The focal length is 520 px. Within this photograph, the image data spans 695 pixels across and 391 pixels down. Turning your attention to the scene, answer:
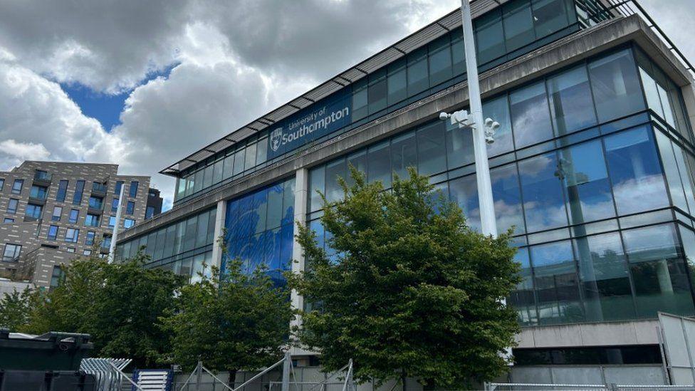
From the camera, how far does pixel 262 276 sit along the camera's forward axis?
67.5 feet

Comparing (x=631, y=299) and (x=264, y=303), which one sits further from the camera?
(x=264, y=303)

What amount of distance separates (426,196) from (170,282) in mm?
15037

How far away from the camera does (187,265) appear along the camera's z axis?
106 feet

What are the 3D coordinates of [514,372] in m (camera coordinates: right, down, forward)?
(5.14, 5.44, 16.12)

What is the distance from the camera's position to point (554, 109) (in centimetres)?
1808

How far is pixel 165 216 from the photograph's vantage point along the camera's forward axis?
35.3m

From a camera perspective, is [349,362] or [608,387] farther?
[349,362]

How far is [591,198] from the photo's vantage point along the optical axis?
16375mm

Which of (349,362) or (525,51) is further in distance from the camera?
(525,51)

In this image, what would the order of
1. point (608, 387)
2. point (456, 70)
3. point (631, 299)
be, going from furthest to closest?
point (456, 70)
point (631, 299)
point (608, 387)

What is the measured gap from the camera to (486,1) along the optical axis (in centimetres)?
2200

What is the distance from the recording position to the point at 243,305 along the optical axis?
1850 centimetres

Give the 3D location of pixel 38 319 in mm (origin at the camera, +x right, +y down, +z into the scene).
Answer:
(-16907, 6786, 28688)

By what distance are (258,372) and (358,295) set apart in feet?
25.2

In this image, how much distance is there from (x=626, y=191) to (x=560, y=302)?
386cm

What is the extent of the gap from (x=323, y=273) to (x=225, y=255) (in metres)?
16.0

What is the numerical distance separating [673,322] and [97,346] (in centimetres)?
2227

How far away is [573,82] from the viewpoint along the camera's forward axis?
17.9 m

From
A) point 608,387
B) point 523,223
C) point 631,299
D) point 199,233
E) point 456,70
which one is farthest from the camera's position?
point 199,233

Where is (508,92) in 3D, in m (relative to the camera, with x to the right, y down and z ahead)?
(6.02, -3.83, 19.56)

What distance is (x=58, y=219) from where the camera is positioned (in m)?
74.2

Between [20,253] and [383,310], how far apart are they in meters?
71.5
